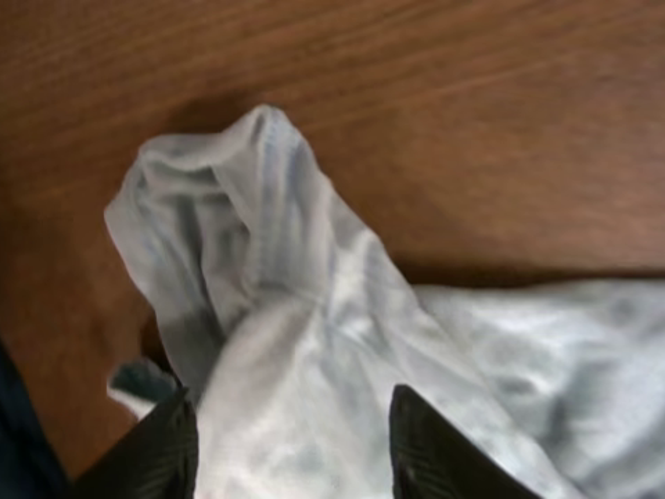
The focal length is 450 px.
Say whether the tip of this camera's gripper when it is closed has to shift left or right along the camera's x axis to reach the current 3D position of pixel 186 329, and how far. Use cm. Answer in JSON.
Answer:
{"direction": "left", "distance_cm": 4.6}

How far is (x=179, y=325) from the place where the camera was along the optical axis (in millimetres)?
163

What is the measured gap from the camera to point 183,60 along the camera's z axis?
0.494 feet

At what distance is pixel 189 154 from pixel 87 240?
63 millimetres

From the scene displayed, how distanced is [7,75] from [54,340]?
107 millimetres

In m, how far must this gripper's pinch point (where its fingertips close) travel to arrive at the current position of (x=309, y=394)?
0.05

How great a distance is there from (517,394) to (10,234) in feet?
0.66

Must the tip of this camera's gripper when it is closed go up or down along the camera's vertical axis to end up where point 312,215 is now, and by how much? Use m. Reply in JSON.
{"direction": "up", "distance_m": 0.045}

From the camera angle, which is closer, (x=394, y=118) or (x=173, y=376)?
(x=394, y=118)

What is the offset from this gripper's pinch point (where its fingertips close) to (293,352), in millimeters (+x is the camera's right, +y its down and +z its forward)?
(-4, -2, 45)

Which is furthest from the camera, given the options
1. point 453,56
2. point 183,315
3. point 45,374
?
point 45,374

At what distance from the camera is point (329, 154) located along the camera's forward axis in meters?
0.15

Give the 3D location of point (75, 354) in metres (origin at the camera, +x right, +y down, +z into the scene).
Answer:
(-0.108, 0.044, 0.180)

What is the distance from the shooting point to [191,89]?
0.15 meters

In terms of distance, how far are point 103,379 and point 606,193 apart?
7.69 inches

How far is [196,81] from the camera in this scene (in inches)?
5.95

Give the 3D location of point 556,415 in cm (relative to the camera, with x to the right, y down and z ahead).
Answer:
(7.3, 5.4, 15.2)

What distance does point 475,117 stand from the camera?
141 mm

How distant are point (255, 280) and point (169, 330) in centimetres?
4.7

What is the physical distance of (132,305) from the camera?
17.2cm

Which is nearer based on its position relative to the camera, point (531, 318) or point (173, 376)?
point (531, 318)

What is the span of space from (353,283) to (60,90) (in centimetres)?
13.0

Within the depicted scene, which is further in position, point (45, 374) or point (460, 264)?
point (45, 374)

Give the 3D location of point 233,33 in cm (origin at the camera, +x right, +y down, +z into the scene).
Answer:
(-3.3, -7.1, 14.6)

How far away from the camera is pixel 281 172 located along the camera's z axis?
0.14 meters

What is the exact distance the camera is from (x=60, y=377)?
0.18 metres

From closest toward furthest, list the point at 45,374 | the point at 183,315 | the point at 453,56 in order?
the point at 453,56, the point at 183,315, the point at 45,374
